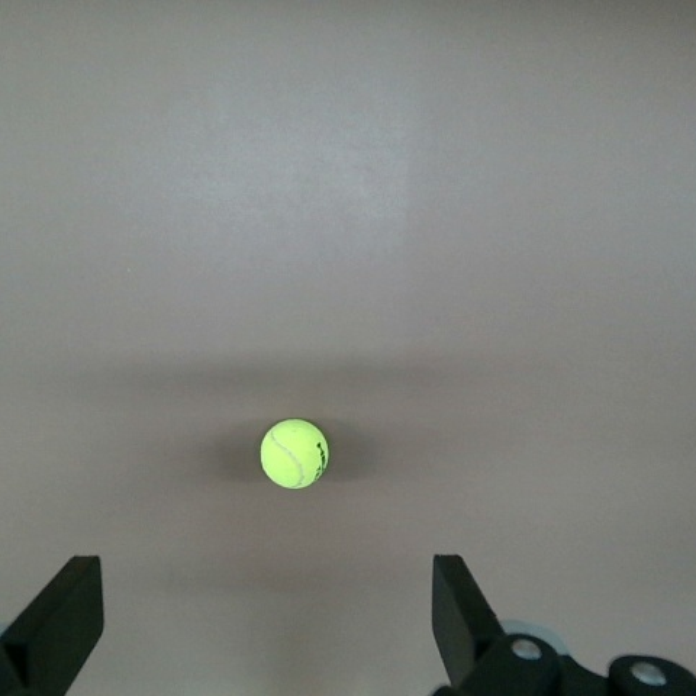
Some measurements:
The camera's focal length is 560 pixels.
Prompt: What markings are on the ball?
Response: It has a pale curved seam and some dark printed marks near its right edge.

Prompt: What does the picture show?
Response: A yellow-green tennis ball sits on a plain grey surface, with two black gripper fingers at the bottom of the view.

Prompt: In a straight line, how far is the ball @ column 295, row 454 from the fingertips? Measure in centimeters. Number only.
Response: 34.7

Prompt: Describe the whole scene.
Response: A bright yellow-green tennis ball rests on a smooth, plain grey surface with soft shadows around it. Two black gripper fingers reach in from the bottom left and bottom right, and round metal fasteners are visible on the right one. A soft patch of light brightens the upper part of the surface.

